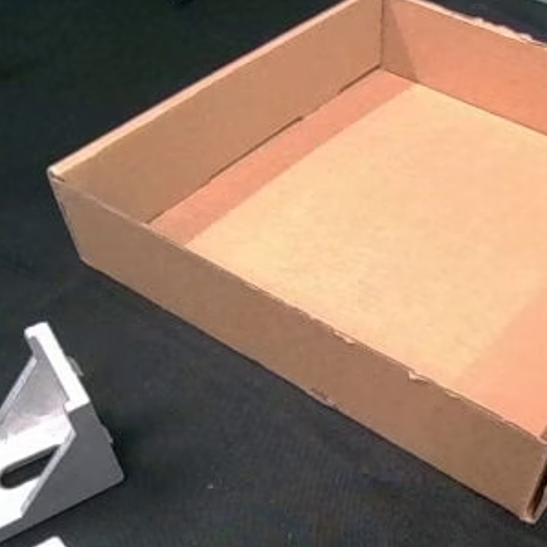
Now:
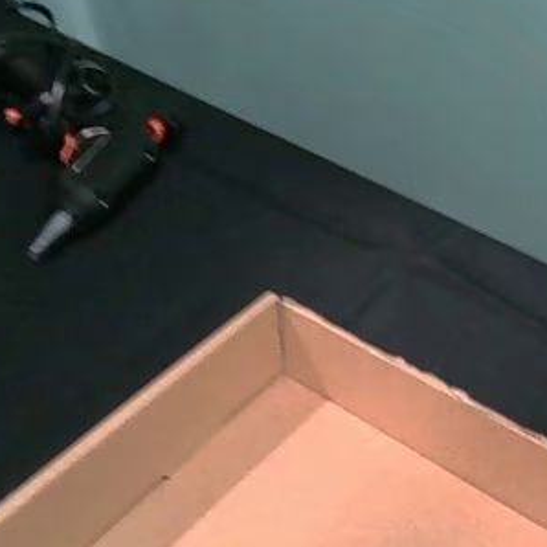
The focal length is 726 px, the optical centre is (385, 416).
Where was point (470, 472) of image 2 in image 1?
[529, 116]
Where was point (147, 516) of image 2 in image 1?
[292, 138]
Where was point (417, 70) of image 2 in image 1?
out of view
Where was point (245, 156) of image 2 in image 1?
out of view
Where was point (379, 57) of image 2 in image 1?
out of view
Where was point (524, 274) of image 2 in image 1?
out of view
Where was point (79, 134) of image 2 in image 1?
out of view
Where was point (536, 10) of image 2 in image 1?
out of view
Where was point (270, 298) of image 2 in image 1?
out of view
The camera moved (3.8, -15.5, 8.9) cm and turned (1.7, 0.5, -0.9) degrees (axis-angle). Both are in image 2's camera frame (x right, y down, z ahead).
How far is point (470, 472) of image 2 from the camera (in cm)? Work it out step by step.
In image 1: (529, 116)
Lens distortion: small
Without the rotation = (529, 116) rotated by (-1.7, -0.5, 0.9) degrees = (525, 144)
Parallax in y = 144 - 472 = -328 px
Pixels from centre = 144 - 416 = -272 px
Depth = (focal length × move down - pixels from centre × move ahead) / parallax = (726 × (-15.5) - (-272) × 8.9) / (-328) = (-11253 - (-2420.8)) / (-328) = -8832.2 / (-328) = 26.9 cm
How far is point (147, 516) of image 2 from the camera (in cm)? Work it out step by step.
In image 1: (292, 138)
Lens distortion: small
Without the rotation = (292, 138) rotated by (-1.7, -0.5, 0.9) degrees = (291, 161)
Parallax in y = 161 - 516 = -355 px
Pixels from centre = 161 - 416 = -255 px
Depth = (focal length × move down - pixels from centre × move ahead) / parallax = (726 × (-15.5) - (-255) × 8.9) / (-355) = (-11253 - (-2269.5)) / (-355) = -8983.5 / (-355) = 25.3 cm
